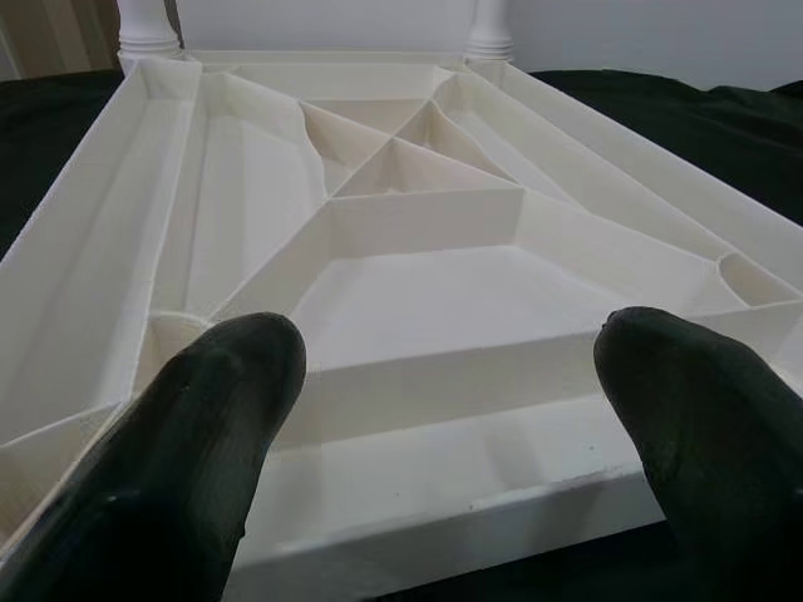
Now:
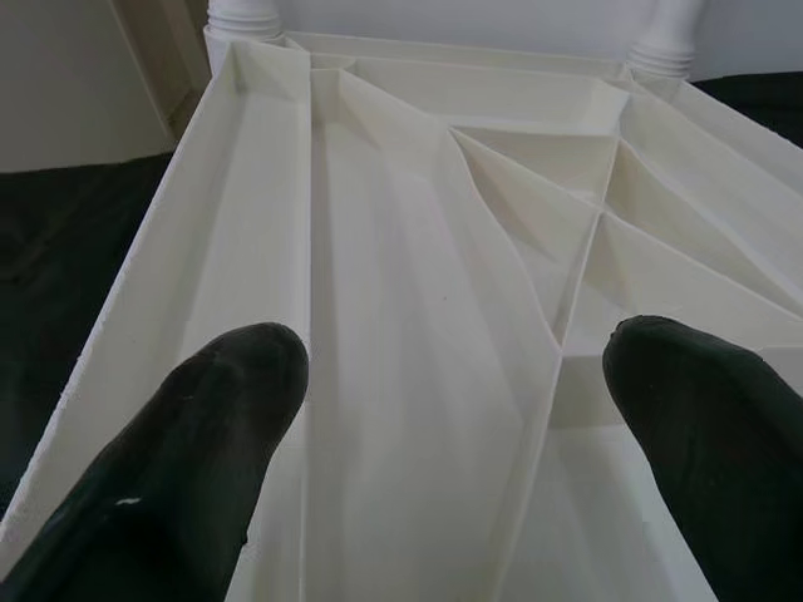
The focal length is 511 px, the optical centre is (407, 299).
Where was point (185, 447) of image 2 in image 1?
on the gripper
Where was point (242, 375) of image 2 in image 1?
on the gripper
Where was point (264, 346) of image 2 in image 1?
on the gripper
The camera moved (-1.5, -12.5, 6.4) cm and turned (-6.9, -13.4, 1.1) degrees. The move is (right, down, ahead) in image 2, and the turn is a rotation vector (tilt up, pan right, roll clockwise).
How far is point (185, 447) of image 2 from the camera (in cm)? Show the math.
In image 1: it moves with the camera, so can't triangulate
Estimated depth ≈ 6.1 cm
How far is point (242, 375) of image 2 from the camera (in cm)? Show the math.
In image 1: it moves with the camera, so can't triangulate
Estimated depth ≈ 7.6 cm
